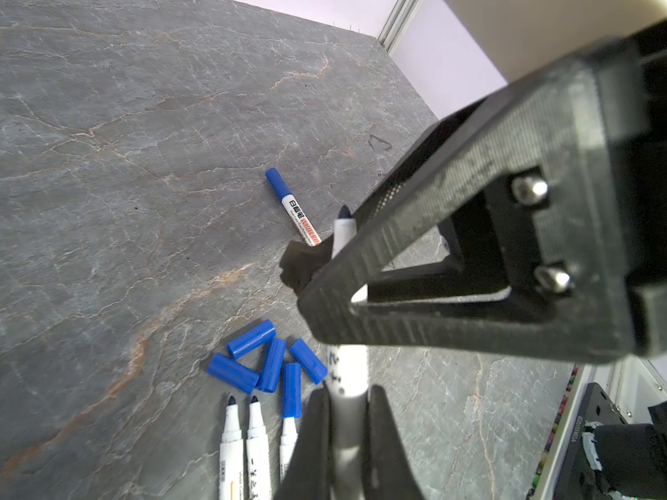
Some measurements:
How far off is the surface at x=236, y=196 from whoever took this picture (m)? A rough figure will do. about 0.28 m
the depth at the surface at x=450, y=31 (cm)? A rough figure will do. about 59 cm
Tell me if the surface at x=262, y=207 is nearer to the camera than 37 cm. yes
